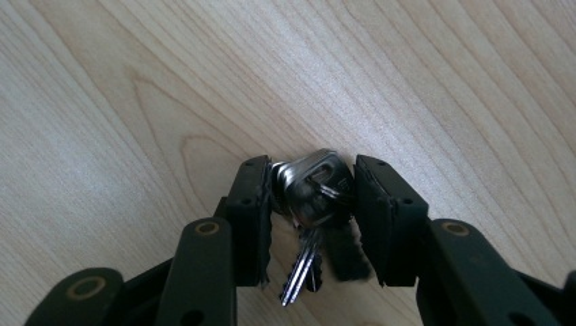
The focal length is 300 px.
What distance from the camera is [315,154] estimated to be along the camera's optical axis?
104 millimetres

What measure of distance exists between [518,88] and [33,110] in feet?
0.593

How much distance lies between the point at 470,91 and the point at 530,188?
0.149 ft

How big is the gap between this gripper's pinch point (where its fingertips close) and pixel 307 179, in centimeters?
2.5

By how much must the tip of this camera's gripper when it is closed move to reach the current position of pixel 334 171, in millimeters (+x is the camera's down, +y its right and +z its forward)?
(-6, 5, -23)

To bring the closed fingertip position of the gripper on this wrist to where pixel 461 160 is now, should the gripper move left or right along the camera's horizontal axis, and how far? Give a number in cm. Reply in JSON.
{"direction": "right", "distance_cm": 5.8}

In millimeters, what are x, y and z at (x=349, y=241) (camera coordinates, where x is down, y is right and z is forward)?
(25, 21, 96)

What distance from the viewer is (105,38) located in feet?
0.344

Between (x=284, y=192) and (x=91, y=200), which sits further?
(x=91, y=200)

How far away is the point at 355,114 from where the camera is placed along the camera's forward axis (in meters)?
0.110

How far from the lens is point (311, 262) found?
9.4 cm

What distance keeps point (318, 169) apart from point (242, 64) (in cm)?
5.0

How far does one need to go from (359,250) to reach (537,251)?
79 mm

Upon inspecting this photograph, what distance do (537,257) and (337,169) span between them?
0.097 metres

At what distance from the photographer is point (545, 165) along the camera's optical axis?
115 mm

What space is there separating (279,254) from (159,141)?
0.059m

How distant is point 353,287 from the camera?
0.112 metres

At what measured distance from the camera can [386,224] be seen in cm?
7.2

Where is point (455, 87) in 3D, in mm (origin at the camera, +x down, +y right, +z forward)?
(-29, 64, 112)

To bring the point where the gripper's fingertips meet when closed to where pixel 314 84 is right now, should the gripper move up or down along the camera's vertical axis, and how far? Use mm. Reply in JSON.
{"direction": "up", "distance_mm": 37}

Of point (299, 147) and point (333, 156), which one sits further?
point (299, 147)

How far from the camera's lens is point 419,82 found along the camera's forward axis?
0.364 feet

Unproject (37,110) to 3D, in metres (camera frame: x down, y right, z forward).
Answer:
(-0.019, -0.090, 0.105)

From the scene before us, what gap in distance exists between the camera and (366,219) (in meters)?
0.084
